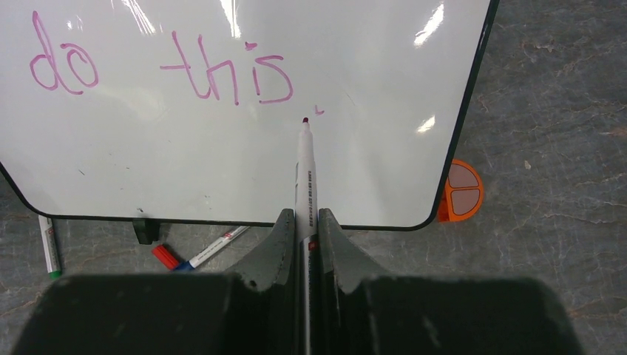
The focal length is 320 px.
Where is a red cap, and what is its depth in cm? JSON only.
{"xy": [164, 255], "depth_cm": 33.7}
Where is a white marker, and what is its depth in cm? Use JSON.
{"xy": [305, 210], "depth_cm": 13.5}
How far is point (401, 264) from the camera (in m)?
0.339
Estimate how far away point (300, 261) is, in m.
0.110
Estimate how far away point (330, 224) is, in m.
0.119
